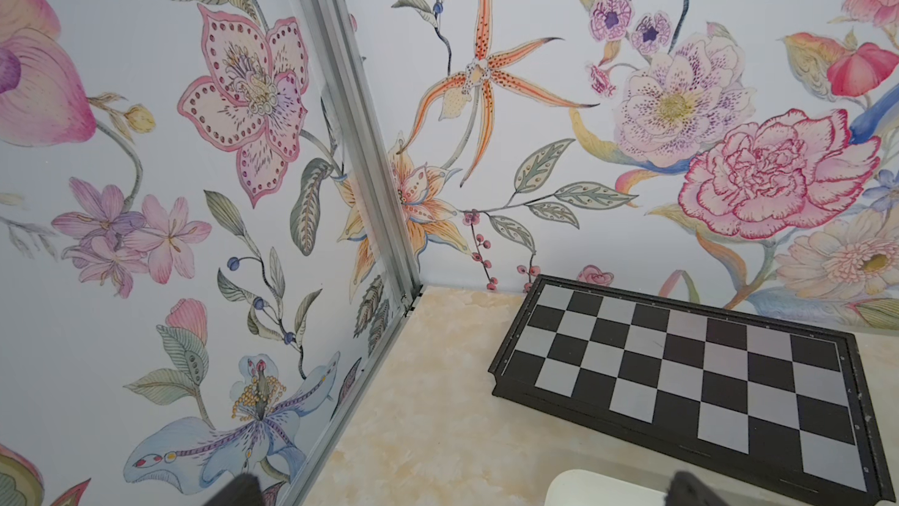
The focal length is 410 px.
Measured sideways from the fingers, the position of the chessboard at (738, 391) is 24.1 cm to the right.
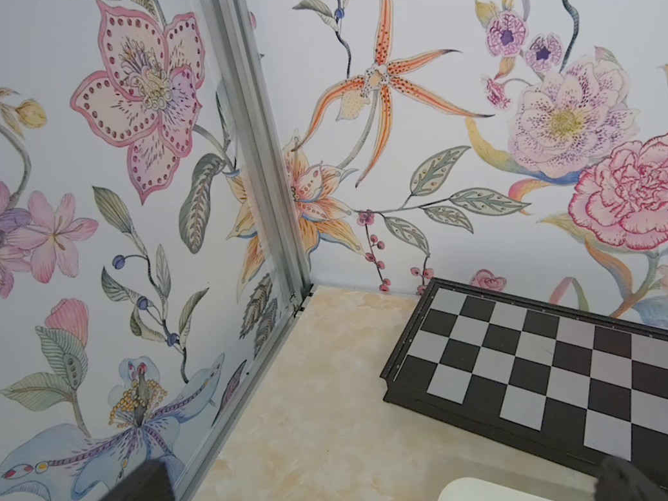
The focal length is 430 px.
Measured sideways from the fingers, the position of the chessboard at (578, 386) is 18.3 cm to the right.
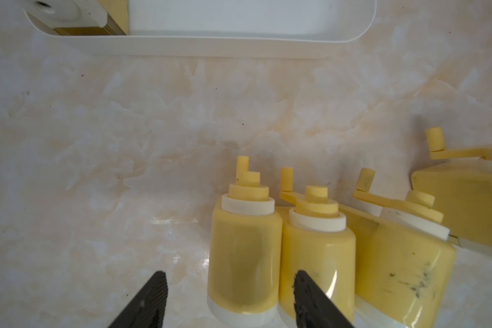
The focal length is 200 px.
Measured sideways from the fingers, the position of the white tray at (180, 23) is 4.7 cm to the left.
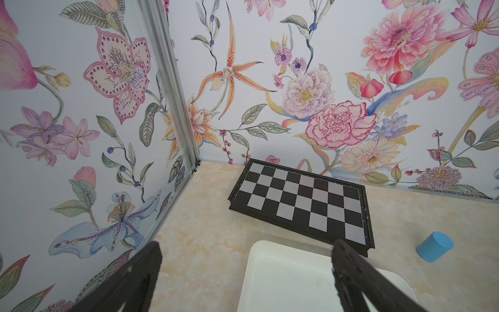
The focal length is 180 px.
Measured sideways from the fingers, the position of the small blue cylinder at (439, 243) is 35.1 cm to the right.
